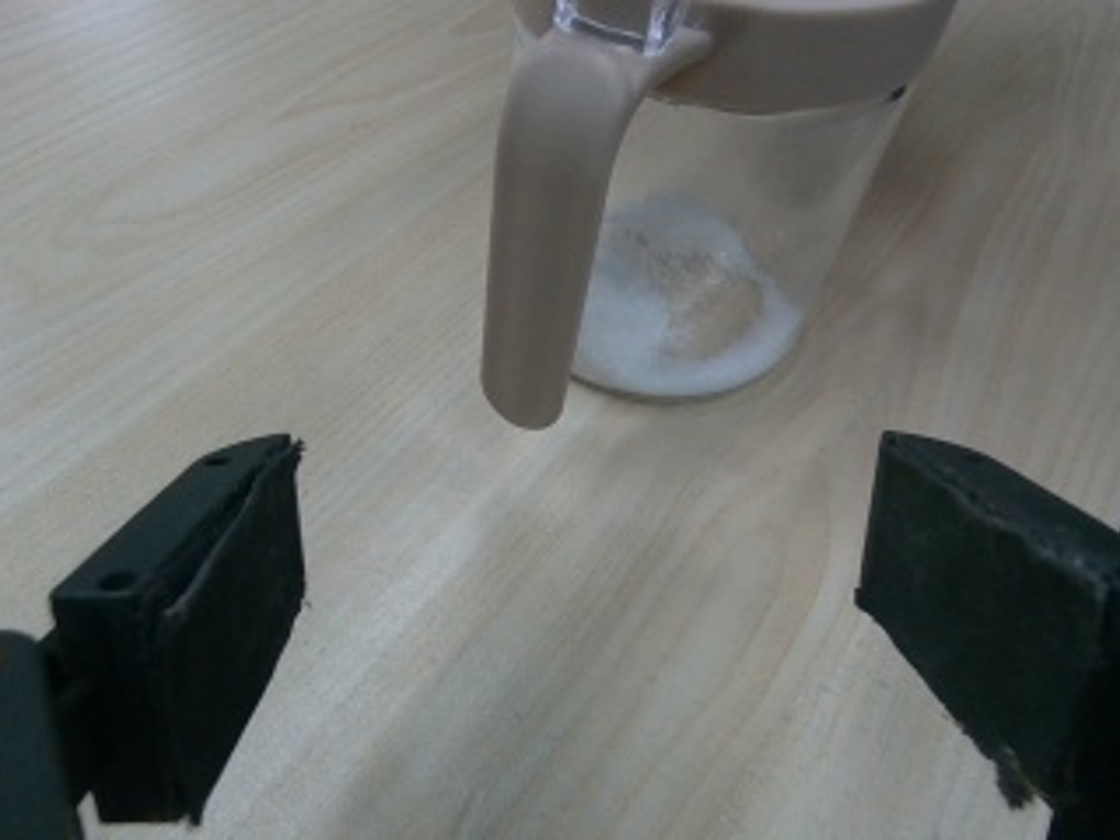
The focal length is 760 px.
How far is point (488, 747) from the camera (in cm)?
13.2
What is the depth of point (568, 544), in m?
0.158
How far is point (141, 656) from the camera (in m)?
0.063
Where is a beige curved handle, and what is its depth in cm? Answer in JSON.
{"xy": [582, 78], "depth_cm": 10.3}
